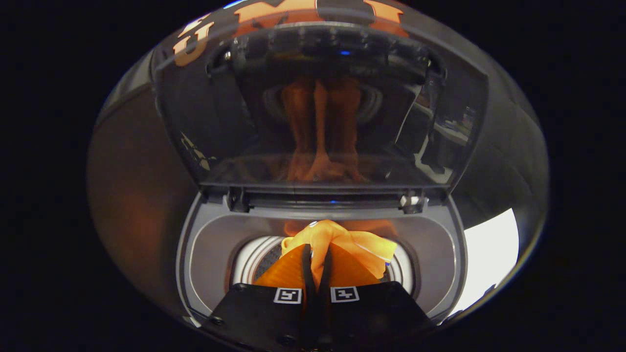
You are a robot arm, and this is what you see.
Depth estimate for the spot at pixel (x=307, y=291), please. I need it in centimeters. 7.3 centimeters
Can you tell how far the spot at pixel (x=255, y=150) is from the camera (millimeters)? 160 millimeters
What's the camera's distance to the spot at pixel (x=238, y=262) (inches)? 7.6 inches
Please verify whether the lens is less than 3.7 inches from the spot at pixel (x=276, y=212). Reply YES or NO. NO
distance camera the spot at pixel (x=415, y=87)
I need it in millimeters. 99 millimeters
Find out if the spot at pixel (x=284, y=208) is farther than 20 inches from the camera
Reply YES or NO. NO
